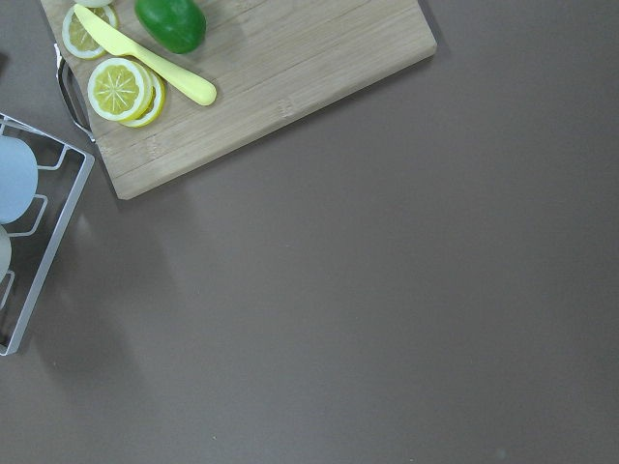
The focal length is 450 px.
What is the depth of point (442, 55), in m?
0.41
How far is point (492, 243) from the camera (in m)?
0.40
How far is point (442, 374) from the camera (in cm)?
40.6
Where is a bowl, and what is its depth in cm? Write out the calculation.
Pixel: (17, 161)
Endpoints: (18, 139), (18, 217)
Size in the image = 217 - 139 = 78 px
True size: about 6.5 cm
Depth = focal length * true size / size in the image = 450 * 6.5 / 78 = 37.5 cm
